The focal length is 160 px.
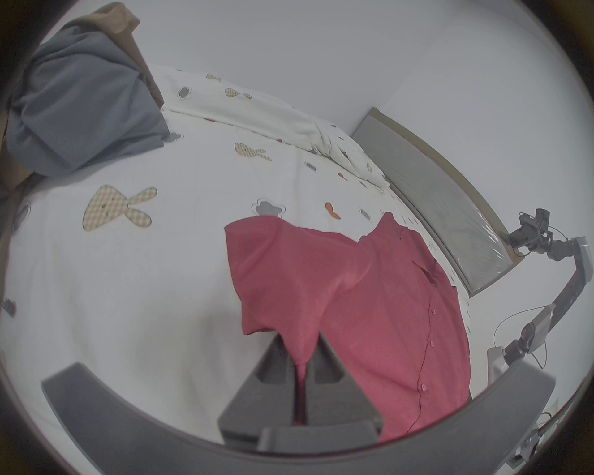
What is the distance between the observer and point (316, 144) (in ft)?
1.685

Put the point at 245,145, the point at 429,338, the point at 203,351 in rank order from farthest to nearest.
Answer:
the point at 245,145 → the point at 429,338 → the point at 203,351

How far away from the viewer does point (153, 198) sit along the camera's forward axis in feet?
0.441

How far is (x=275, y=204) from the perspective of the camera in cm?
22.8

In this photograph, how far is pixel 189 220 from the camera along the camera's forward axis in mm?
144

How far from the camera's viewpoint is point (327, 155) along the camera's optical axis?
56.1 cm

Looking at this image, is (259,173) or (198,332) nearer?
(198,332)

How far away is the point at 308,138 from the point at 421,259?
0.521m

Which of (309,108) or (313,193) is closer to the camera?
(313,193)

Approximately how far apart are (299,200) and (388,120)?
1324mm

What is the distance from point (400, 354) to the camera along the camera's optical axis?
15.9cm

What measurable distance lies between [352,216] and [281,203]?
17.3 cm

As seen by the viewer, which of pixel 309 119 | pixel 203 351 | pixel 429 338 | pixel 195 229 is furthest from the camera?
pixel 309 119

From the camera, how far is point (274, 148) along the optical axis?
14.91 inches

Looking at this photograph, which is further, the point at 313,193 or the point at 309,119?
the point at 309,119

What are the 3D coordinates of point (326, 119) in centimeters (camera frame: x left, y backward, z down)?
(-21.4, -99.2, -86.1)

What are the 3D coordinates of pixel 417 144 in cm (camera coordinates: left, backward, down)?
(-82.7, -84.0, -64.0)

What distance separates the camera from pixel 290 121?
1.462 ft

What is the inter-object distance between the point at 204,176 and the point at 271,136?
32.0 centimetres

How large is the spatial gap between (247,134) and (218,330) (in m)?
0.429

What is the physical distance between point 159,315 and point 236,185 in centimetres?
18.4

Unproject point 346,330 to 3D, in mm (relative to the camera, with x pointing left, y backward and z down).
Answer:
(-52, -152, 98)

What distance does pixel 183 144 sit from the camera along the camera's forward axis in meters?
0.216
